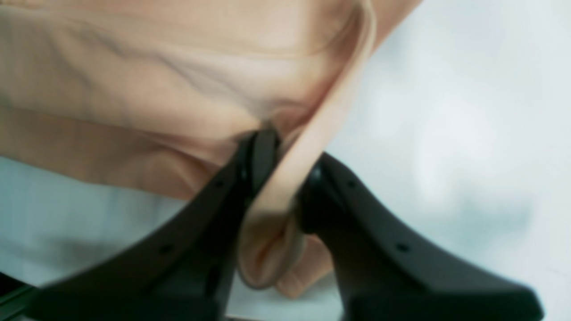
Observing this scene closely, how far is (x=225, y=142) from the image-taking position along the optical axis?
12.8 centimetres

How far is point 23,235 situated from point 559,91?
309 millimetres

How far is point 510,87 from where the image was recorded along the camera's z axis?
114 millimetres

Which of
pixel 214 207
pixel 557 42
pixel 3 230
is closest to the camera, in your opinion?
pixel 214 207

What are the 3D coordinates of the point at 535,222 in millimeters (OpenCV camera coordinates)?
(125, 31, 121)

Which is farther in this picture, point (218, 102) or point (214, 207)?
point (218, 102)

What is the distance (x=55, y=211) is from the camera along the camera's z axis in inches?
5.86

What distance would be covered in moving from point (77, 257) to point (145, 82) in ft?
0.39

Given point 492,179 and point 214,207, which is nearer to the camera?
point 214,207

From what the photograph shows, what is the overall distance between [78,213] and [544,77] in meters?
0.26

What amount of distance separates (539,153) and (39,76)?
25.1 cm

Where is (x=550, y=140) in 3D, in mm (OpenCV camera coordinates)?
(126, -10, 114)

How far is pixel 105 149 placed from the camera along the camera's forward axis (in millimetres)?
129

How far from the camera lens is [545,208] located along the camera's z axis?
11.9 cm

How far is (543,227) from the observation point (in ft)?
0.40

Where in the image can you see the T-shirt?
(134,67)

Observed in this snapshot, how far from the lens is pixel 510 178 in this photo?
0.12 metres

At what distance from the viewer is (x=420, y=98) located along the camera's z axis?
12.0 centimetres
